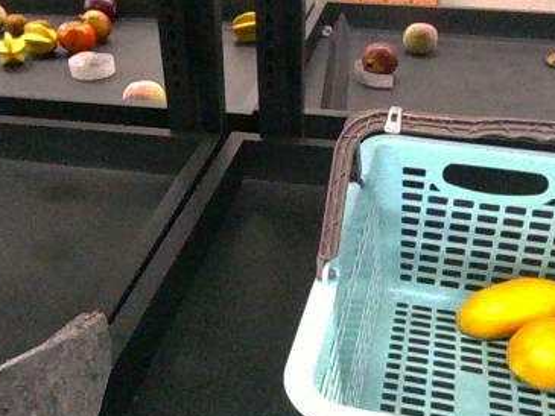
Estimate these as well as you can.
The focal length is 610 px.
> How far does point column 72, row 403 lie from the point of view of this shot? Give it in inches.
3.6 inches
> What depth would a depth sensor at the camera report for point column 345, row 146? Give it in inches.
17.4 inches
> Pick the farther one: point column 528, row 249 or point column 23, row 412.
point column 528, row 249
> ok so point column 206, row 43 and point column 204, row 333, which one is further away from the camera in this shot
point column 206, row 43
> What is the direct line distance between point column 23, row 412 and point column 256, row 208? Give it in inches.
32.1 inches
